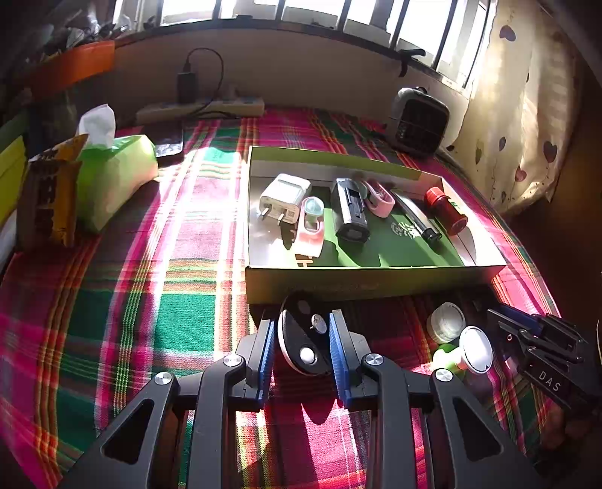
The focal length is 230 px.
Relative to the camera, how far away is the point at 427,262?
0.613 feet

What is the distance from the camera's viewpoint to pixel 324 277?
12.1 cm

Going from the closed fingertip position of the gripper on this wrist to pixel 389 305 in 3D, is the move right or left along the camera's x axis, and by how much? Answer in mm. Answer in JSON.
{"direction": "right", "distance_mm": 63}

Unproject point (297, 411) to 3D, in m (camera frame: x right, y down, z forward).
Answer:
(-0.001, 0.079, 0.099)

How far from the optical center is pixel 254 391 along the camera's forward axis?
0.07m

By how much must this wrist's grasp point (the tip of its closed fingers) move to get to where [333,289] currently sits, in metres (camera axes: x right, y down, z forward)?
(0.019, -0.015, 0.002)

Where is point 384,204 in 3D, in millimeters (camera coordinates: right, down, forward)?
(79, -48, 204)

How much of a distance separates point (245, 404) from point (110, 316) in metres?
0.11

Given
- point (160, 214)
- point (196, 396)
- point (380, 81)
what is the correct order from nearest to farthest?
point (196, 396) < point (160, 214) < point (380, 81)

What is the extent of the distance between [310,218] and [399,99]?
350 millimetres

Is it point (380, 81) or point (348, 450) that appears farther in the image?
point (380, 81)

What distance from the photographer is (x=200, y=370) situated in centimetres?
10.4

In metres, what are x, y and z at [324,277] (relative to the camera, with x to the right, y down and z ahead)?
(0.013, 0.011, 0.121)

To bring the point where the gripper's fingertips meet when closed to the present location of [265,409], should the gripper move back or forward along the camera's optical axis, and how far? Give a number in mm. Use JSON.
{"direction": "back", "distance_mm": 33}

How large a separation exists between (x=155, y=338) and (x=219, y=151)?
226mm

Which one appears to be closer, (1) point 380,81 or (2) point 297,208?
(2) point 297,208

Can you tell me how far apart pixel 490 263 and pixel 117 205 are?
365 mm

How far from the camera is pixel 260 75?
390mm

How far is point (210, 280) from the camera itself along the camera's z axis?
14.1 centimetres

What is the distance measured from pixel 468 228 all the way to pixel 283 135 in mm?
285

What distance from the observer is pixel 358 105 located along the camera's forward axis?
47.4 centimetres

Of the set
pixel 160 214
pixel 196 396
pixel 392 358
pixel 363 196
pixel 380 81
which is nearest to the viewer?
pixel 196 396

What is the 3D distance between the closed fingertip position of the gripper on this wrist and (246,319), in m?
0.03

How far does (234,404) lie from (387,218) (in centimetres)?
20.7

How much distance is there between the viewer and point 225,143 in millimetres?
270

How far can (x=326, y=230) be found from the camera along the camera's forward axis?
0.19 meters

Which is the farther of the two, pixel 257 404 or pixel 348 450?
pixel 348 450
